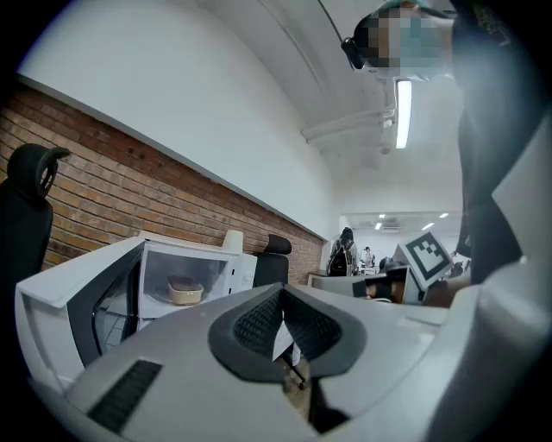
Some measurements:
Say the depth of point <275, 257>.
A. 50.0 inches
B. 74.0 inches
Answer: A
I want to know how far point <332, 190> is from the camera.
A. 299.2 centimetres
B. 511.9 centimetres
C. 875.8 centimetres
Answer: A
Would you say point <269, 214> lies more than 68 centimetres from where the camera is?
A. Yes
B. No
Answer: A
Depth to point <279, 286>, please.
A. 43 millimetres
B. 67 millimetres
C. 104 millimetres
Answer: C
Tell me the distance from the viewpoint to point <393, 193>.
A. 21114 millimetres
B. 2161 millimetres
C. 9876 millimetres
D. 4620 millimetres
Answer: B
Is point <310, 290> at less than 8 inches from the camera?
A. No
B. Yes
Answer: B
